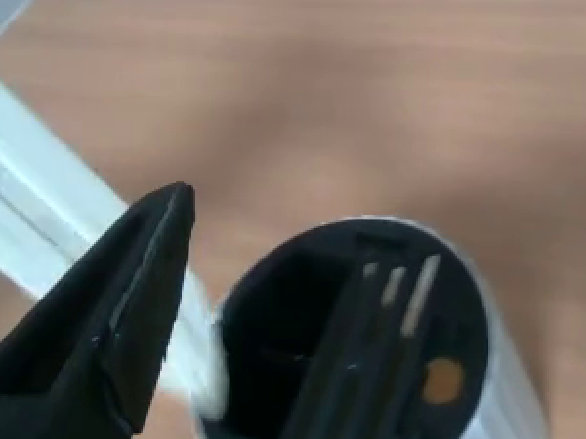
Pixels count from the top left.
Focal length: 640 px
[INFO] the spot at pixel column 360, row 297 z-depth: 30.2 centimeters
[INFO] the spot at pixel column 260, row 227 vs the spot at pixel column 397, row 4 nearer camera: the spot at pixel column 260, row 227
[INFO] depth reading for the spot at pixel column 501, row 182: 53.2 centimeters
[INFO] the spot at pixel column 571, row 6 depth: 60.1 centimeters
